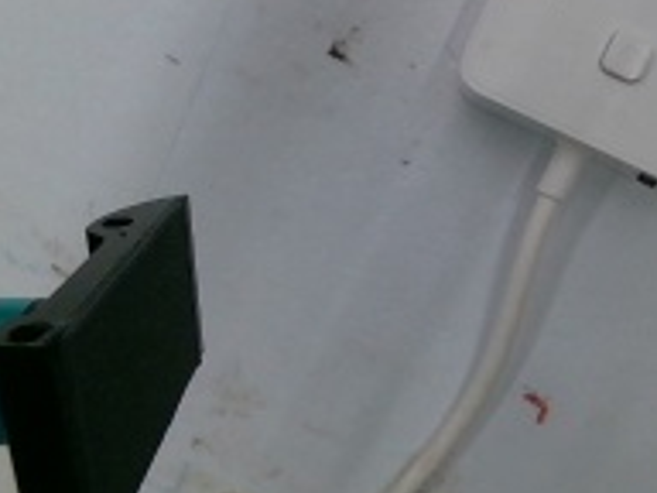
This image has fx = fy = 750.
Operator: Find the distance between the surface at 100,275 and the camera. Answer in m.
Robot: It's roughly 0.087 metres from the lens.
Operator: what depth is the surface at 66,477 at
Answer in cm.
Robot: Estimated at 7.8 centimetres.
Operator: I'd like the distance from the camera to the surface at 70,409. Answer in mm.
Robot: Approximately 76 millimetres.
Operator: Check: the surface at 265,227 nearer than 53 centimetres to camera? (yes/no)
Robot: yes
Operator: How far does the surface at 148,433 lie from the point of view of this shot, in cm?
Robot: Around 9.4 centimetres.
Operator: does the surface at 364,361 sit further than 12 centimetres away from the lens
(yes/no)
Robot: yes
